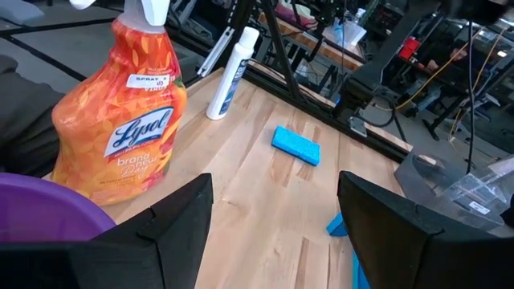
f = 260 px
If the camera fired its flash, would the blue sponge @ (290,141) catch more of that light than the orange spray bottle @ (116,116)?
no
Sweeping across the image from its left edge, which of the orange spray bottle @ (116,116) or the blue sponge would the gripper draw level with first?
the orange spray bottle
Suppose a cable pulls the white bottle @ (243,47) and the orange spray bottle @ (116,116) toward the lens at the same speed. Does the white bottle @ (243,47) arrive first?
no
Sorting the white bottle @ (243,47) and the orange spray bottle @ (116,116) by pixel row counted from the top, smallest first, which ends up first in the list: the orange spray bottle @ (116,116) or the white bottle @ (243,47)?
the white bottle
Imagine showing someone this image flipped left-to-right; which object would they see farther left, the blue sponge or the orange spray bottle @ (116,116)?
the blue sponge
